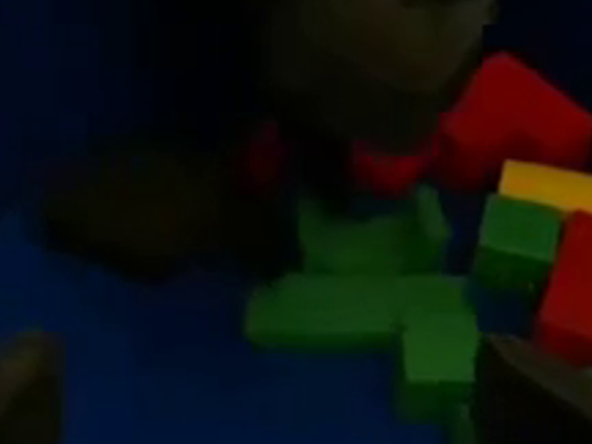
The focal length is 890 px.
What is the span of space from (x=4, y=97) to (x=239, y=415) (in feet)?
0.525

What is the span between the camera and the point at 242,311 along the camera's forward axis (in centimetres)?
37.5

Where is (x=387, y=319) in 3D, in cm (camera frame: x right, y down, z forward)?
(3.5, 3.9, 36.3)

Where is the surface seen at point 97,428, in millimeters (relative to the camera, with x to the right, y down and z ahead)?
(-77, 80, 335)

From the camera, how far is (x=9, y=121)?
0.363m

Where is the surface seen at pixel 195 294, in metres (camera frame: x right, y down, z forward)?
(-0.044, 0.031, 0.378)

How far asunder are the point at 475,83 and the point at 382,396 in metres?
0.162

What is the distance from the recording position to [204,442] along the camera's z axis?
335 millimetres

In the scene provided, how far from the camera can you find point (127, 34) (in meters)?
0.372

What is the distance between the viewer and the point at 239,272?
1.270 feet

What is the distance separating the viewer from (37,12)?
0.337 meters

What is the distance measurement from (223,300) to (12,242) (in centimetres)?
9.9

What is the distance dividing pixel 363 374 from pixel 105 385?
10.3 centimetres

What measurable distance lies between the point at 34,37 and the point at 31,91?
0.027 meters

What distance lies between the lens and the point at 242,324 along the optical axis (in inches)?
14.59

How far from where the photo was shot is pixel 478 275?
15.14 inches

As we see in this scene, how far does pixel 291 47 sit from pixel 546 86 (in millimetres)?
186

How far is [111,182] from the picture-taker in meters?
0.300
